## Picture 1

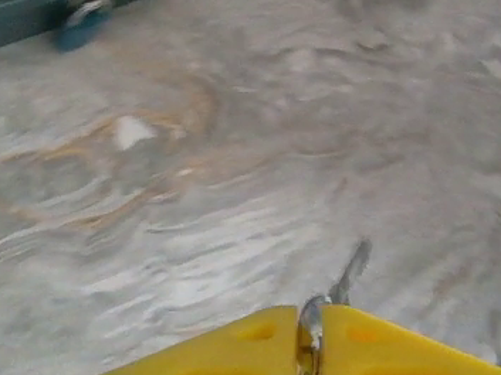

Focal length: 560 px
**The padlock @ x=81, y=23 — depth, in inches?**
11 in

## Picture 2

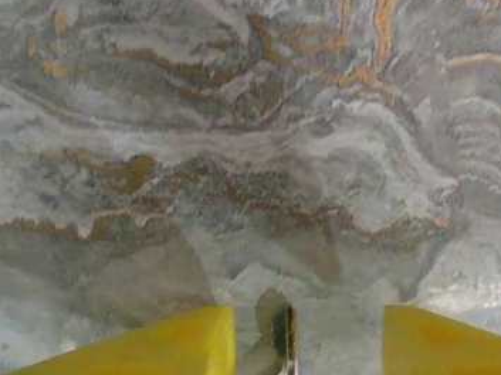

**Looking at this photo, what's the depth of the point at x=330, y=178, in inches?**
4 in

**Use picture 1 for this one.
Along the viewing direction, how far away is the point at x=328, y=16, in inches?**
15 in

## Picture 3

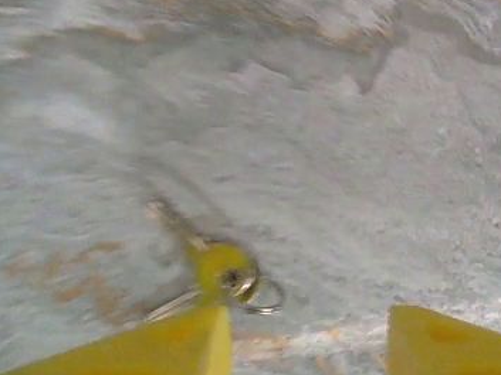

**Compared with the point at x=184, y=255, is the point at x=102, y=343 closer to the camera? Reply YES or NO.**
YES

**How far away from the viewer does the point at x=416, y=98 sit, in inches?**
5 in

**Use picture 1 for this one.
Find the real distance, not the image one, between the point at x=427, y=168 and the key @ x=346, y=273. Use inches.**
5 in

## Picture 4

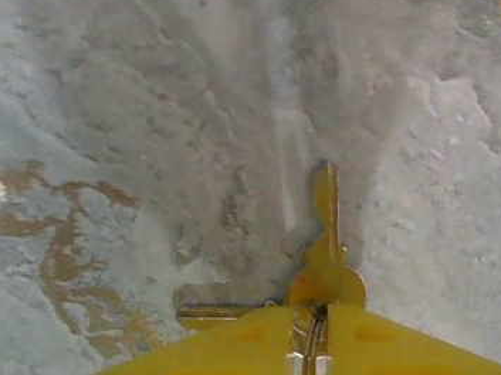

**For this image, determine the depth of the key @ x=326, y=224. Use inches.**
4 in

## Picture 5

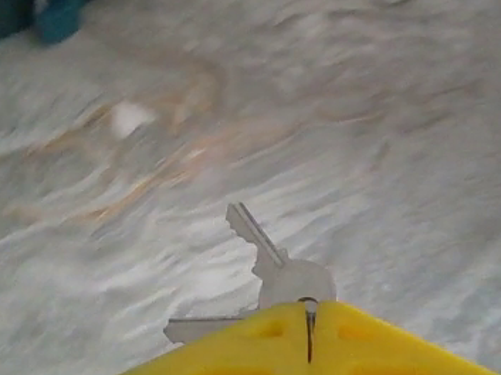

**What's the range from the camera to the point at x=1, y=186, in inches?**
10 in

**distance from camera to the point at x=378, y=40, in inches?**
14 in

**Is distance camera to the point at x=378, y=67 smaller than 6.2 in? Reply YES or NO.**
NO

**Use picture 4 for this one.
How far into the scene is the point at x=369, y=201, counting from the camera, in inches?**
4 in

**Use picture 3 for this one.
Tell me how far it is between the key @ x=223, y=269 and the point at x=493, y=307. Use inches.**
3 in

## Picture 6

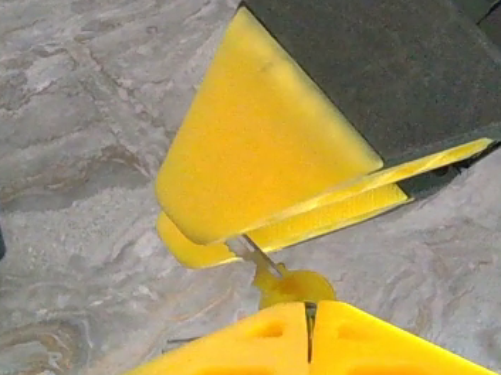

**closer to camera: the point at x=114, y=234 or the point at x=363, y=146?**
the point at x=363, y=146

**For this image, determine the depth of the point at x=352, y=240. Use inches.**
18 in

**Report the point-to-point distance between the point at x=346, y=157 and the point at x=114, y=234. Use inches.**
14 in

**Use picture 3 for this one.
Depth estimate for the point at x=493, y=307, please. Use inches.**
6 in

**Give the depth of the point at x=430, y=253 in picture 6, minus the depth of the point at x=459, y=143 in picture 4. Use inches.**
15 in

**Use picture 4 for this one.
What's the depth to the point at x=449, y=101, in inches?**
3 in

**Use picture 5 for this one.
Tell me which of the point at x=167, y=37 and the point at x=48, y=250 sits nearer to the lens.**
the point at x=48, y=250

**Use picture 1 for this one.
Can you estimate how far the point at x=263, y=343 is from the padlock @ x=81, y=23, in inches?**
9 in

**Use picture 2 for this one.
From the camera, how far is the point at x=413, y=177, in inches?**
4 in

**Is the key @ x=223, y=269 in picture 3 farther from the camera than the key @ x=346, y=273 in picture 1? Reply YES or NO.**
NO

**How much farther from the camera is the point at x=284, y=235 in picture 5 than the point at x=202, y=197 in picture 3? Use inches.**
6 in

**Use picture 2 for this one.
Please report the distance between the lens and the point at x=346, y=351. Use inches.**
4 in

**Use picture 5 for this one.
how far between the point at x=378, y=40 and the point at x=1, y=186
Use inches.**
9 in

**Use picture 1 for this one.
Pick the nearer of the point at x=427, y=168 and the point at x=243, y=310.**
the point at x=243, y=310

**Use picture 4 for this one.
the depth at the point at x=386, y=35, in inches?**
3 in

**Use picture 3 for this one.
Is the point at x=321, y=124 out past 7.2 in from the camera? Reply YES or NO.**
NO

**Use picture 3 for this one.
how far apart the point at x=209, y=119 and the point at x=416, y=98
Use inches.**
2 in

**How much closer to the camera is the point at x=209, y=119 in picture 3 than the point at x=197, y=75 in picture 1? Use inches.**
8 in

